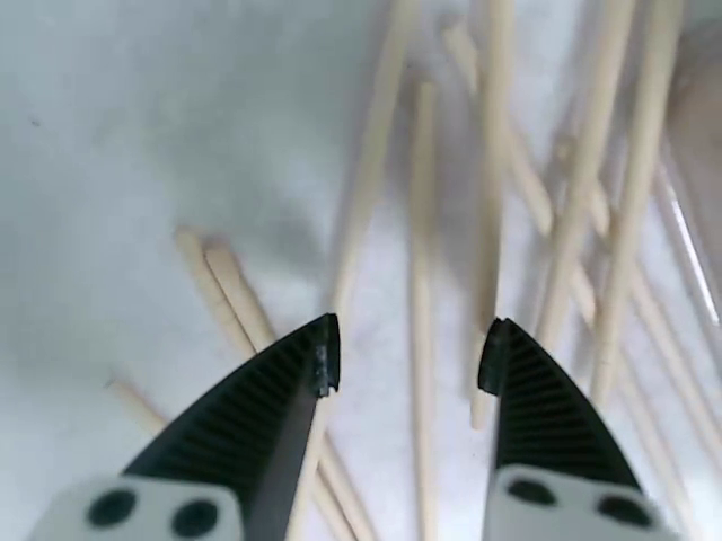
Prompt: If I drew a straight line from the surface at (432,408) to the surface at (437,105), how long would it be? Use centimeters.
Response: My estimate is 9 centimeters.

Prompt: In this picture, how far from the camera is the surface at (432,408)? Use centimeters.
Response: I'd say 15 centimeters.

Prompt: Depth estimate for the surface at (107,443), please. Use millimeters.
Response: About 159 millimeters.

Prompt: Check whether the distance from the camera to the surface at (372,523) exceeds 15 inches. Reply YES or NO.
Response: NO.

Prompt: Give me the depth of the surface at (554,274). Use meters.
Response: Around 0.13 meters.

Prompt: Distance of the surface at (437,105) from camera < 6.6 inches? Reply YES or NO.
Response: YES.

